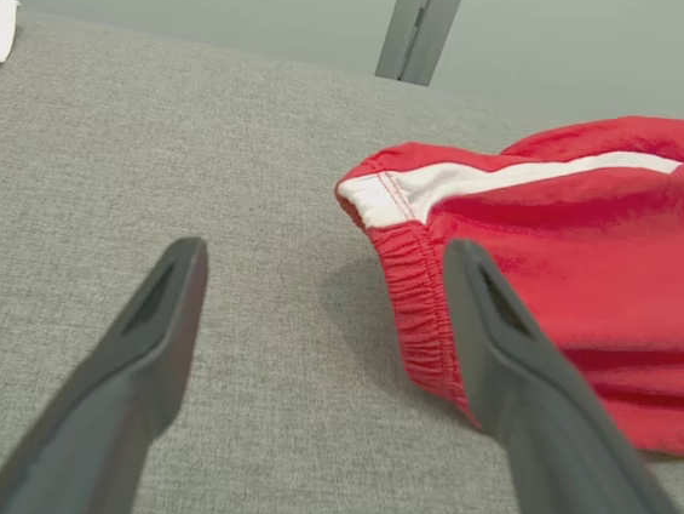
**Please identify which of pixel (469, 332) and pixel (464, 199) is nearest the camera.**
pixel (469, 332)

**Please identify which of pixel (375, 268) and pixel (331, 347) is nearest the camera.**
pixel (331, 347)

**Please identify which of pixel (419, 468) and pixel (151, 176) is nearest the camera.**
pixel (419, 468)

**Work out how far pixel (437, 460) is from the camera's viewpoint. In cm, please. Roughly is fine.**
20

**How far are pixel (419, 468) and pixel (151, 176) from each other in cm? Roughly is fine.**
17

